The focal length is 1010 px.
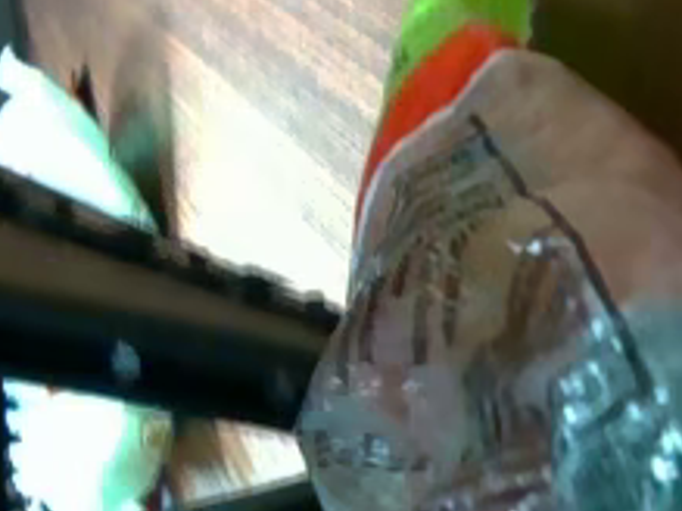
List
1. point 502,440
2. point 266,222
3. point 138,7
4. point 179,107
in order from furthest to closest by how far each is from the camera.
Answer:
1. point 138,7
2. point 179,107
3. point 266,222
4. point 502,440

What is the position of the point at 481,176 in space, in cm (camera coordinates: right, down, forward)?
(1.1, -0.6, 8.1)

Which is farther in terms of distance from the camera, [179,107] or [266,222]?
[179,107]

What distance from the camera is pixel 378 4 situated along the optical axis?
0.15 m

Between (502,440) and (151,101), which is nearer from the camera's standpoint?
(502,440)

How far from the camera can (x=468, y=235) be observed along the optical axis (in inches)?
3.12

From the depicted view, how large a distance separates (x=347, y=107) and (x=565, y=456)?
0.339 feet

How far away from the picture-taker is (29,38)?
43.6 cm

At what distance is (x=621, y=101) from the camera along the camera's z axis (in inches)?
3.94

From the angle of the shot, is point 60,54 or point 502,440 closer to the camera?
point 502,440

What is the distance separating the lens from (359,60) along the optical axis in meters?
0.16

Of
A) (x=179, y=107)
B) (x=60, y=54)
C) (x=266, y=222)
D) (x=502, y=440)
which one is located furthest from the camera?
(x=60, y=54)

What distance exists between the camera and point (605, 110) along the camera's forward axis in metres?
0.08

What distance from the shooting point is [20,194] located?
11.4 centimetres

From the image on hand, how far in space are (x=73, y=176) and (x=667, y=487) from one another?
256 mm

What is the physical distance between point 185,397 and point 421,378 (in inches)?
1.15

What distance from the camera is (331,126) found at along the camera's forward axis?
0.17 m

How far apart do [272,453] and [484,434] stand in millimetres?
155

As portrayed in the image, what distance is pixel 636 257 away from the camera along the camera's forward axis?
2.68 inches

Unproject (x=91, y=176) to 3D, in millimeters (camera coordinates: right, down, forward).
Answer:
(-63, -20, 297)

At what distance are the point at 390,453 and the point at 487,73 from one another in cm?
3.3

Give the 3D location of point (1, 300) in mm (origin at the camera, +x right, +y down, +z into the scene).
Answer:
(-26, 4, 88)
